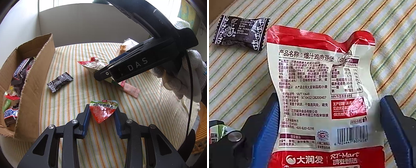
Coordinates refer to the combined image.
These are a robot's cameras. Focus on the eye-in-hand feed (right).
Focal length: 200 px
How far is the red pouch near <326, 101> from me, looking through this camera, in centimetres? 11.4 cm
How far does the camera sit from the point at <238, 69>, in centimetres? 15.1 cm
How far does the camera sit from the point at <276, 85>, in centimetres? 11.7 cm
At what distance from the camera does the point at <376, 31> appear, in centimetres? 12.7 cm
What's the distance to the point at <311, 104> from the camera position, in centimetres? 11.5 cm
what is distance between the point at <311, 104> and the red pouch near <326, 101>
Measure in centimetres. 0.8 cm
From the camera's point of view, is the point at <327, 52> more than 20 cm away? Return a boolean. false
